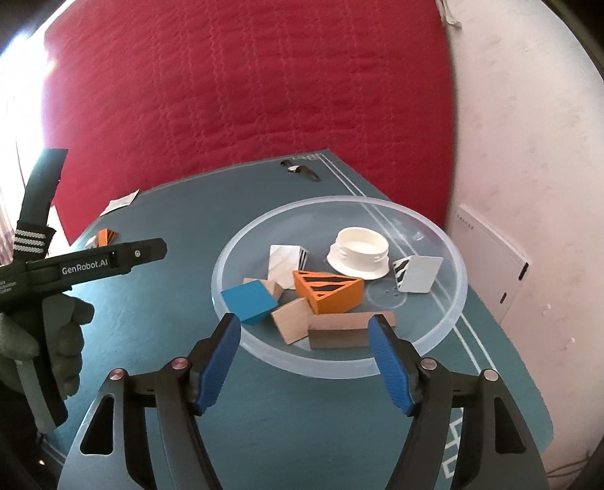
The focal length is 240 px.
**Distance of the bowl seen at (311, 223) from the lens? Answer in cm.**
28.8 centimetres.

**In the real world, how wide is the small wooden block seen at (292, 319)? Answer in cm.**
3.0 centimetres.

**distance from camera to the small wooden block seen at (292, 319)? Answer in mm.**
178 millimetres.

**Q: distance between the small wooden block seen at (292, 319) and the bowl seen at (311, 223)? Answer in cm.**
14.2 centimetres.

